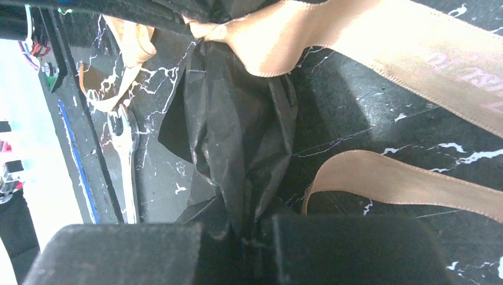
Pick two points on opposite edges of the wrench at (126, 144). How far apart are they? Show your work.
Actual size: about 10.2 cm
Edge pixels: (119, 105), (138, 205)
Size in the image = sqrt((138 - 119)^2 + (205 - 105)^2) = 102 px
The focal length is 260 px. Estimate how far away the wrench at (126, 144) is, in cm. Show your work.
Distance from the camera = focal length * actual size / size in the image = 260 * 10.2 / 102 = 26.0 cm
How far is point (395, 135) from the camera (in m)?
0.103
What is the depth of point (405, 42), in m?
0.095
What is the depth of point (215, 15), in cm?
9.6
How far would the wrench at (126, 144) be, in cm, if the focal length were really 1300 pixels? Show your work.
Distance from the camera = focal length * actual size / size in the image = 1300 * 10.2 / 102 = 130.0 cm
